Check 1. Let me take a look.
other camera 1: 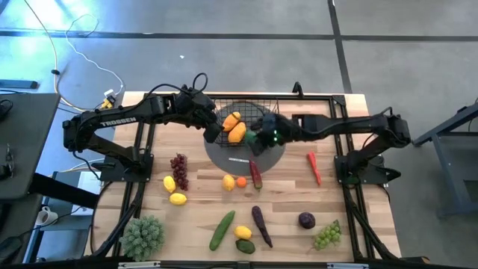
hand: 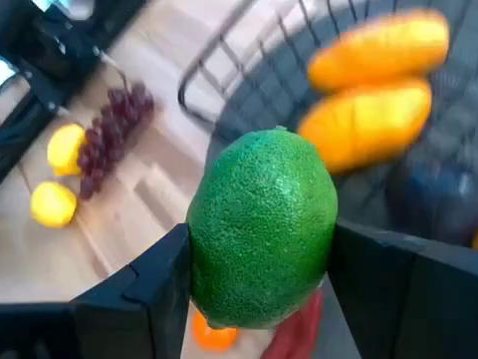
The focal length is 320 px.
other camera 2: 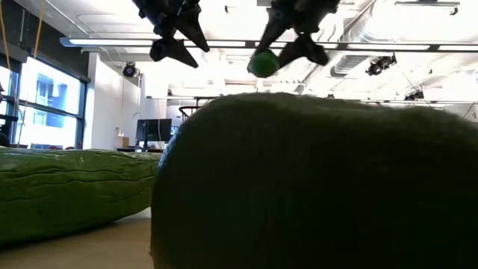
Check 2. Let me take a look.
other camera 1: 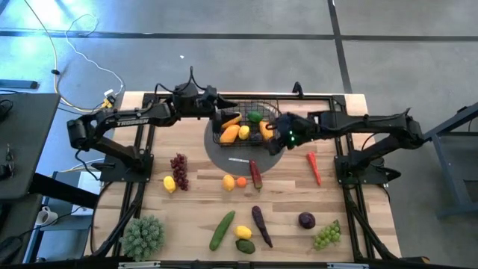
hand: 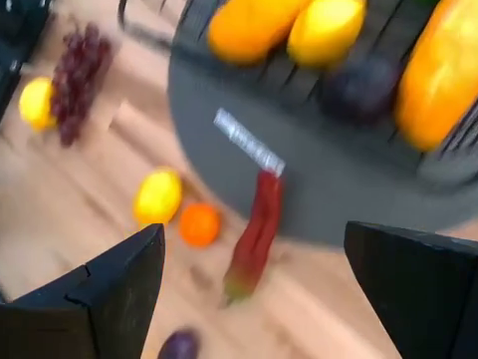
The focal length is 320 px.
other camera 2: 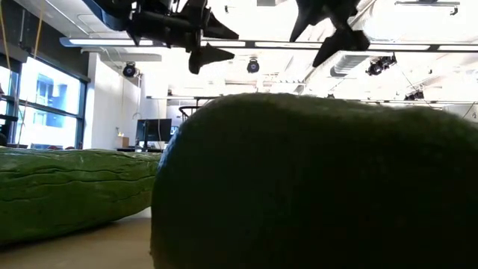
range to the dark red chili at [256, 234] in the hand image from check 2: 30 cm
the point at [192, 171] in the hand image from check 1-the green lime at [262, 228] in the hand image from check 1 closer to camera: the green lime at [262, 228] in the hand image from check 1
